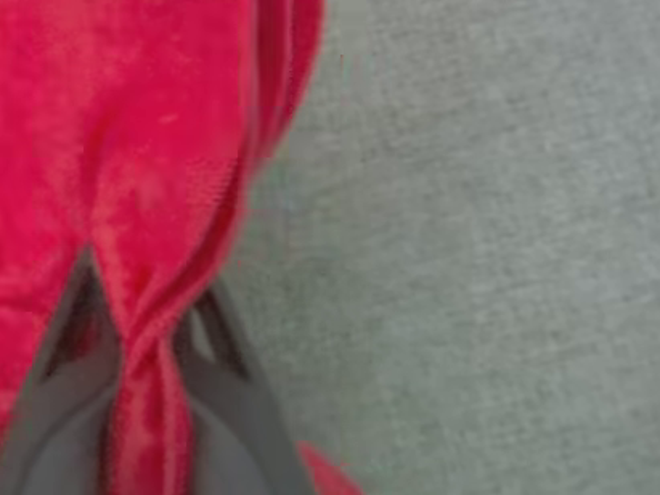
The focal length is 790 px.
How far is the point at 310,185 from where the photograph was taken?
0.134 m

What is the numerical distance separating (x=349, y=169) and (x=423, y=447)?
4.7 centimetres

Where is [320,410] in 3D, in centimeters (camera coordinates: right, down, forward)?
(-0.2, 2.6, 13.1)

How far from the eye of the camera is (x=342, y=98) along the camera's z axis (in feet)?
0.449

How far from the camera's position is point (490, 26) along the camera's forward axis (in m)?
0.146

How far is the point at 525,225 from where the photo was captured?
14.4 cm

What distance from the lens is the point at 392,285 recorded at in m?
0.136

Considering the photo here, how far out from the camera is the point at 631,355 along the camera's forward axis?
0.147m

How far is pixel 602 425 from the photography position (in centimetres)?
14.4

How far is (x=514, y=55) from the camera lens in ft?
0.482

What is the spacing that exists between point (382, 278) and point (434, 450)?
29mm

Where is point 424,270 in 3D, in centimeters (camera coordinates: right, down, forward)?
(1.5, 0.4, 13.8)

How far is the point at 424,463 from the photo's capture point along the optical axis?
0.136 m

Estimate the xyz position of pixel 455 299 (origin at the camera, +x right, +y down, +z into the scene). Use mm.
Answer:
(20, 8, 139)
